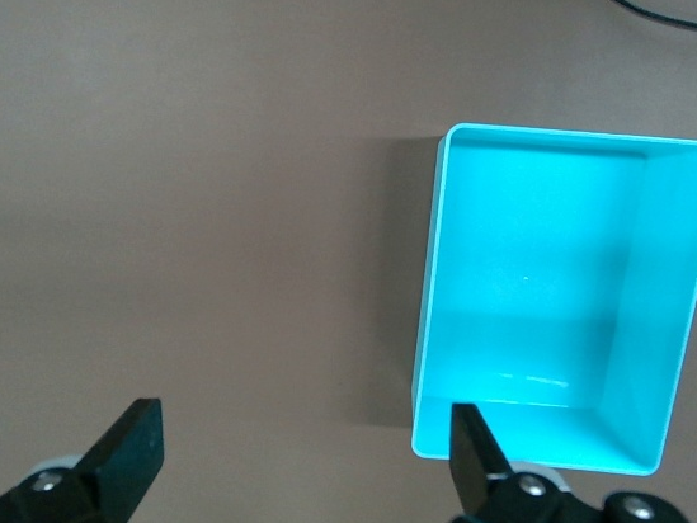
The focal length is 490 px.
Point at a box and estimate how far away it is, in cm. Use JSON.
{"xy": [669, 295], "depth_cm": 48.0}
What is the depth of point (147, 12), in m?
0.505
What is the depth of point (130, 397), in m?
0.585
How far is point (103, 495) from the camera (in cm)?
11.4
